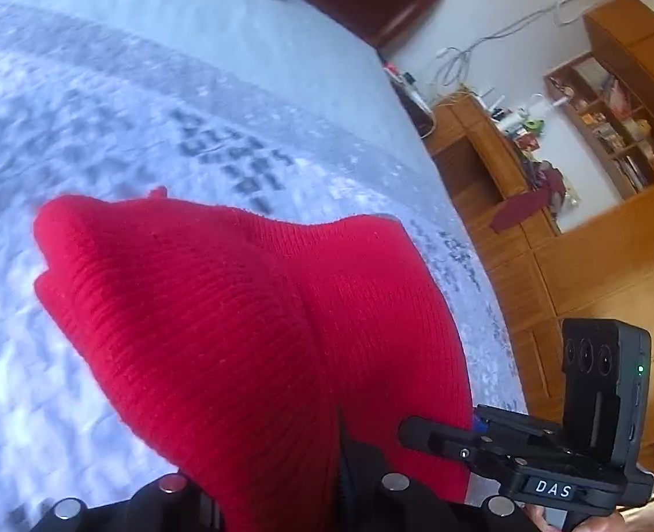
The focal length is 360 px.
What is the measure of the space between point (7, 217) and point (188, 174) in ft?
0.650

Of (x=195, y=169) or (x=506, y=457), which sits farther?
(x=195, y=169)

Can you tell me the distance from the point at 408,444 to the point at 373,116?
900mm

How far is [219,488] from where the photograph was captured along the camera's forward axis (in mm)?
62

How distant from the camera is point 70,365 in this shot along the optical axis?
0.170 meters

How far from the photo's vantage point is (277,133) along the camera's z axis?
0.519 meters

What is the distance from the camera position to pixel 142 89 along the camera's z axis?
35.8 centimetres

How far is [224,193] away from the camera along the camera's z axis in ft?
1.227

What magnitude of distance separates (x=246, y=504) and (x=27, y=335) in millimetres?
192

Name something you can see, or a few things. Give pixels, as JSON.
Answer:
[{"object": "red knitted garment", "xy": [226, 324]}]

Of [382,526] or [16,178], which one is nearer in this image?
[382,526]

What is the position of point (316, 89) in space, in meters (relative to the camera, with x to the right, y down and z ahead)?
(-0.013, -0.396, 0.726)

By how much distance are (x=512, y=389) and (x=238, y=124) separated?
762 millimetres

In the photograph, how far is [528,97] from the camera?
6.751ft

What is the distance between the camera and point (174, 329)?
0.072 metres

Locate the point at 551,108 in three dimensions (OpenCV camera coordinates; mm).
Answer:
(1711, -1253, 2101)

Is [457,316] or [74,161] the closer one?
[74,161]

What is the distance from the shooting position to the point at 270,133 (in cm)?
50.6
